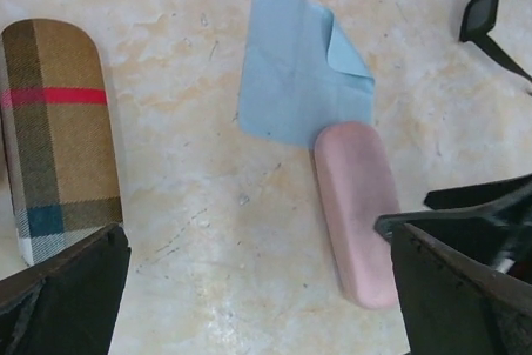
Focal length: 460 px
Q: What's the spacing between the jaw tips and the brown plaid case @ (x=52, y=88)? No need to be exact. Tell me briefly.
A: 19 centimetres away.
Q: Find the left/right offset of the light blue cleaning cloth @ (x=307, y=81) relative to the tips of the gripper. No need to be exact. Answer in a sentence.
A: It's 4 centimetres to the right.
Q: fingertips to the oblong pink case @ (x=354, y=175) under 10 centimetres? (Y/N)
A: N
